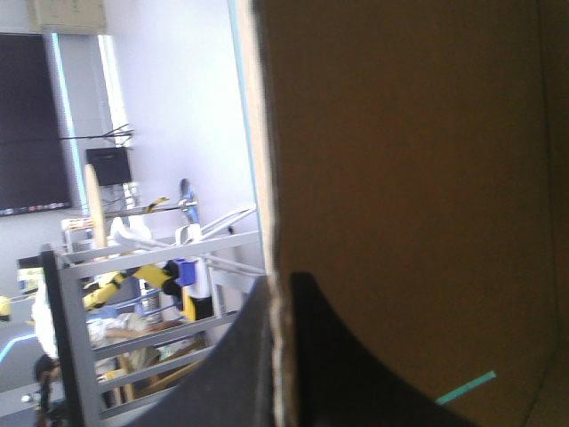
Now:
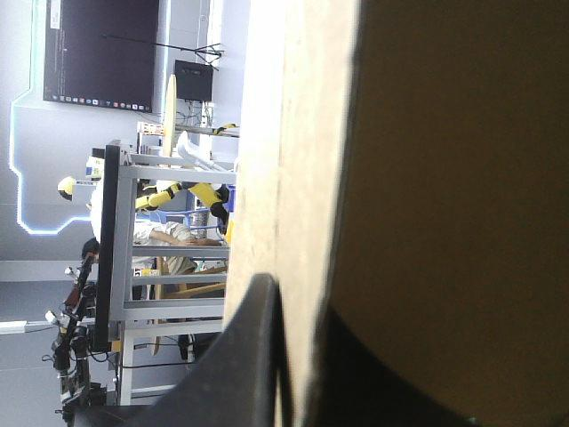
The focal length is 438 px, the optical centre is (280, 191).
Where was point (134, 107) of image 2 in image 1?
[52, 206]
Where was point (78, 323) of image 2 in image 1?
out of view
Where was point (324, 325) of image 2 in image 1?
on the gripper
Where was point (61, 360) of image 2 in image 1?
out of view
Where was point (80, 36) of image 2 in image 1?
out of view
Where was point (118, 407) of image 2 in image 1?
out of view
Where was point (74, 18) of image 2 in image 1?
out of view
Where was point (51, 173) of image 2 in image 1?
out of view
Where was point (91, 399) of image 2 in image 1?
out of view
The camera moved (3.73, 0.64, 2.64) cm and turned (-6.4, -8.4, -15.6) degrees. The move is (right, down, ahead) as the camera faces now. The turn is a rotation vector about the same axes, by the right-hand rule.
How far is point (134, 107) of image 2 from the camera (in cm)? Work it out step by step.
Match in image 1: (52, 206)
Lens distortion: small
Corrected for the turn = (52, 206) rotated by (6.4, 8.4, 15.6) degrees = (136, 108)
Shift in x = 136 - 134 = 2 px, too small to triangulate
Depth ≈ 507.6 cm
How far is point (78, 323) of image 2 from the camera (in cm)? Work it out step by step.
Match in image 1: out of view, so can't triangulate
Depth ≈ 201.3 cm
